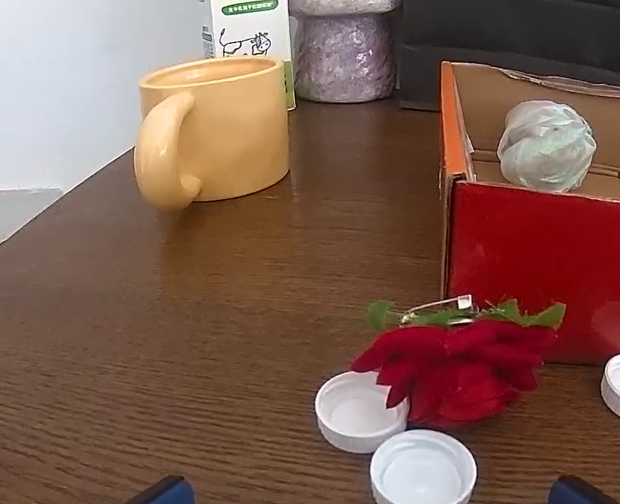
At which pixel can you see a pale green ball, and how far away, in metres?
(546, 144), 0.314 metres

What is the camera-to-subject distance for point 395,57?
21.32 inches

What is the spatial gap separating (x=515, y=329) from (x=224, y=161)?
9.03 inches

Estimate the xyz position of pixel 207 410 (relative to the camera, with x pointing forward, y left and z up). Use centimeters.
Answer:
(18.5, 3.6, -5.4)

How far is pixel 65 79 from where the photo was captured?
2.467 feet

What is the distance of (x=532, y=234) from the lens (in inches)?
6.57

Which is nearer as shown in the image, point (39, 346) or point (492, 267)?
point (492, 267)

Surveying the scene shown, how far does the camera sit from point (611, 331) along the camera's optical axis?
0.584 feet

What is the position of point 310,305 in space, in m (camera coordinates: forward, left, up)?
(0.237, 0.000, -0.023)

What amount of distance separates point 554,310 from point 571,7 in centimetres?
41.6

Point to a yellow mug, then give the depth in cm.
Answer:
[210,139], 32.2 cm

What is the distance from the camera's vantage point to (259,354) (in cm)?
21.0

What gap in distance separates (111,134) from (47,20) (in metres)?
0.212

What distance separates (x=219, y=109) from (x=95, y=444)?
0.673 feet

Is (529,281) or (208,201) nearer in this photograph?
(529,281)

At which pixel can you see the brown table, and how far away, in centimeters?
[80,388], 20.0 centimeters

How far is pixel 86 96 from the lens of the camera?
2.477ft

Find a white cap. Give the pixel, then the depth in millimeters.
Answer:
[424,477], 142 millimeters

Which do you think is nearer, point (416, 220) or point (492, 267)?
point (492, 267)

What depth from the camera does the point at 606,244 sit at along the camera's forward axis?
0.529ft

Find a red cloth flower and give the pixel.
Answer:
(456, 369)

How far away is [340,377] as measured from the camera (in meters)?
0.181
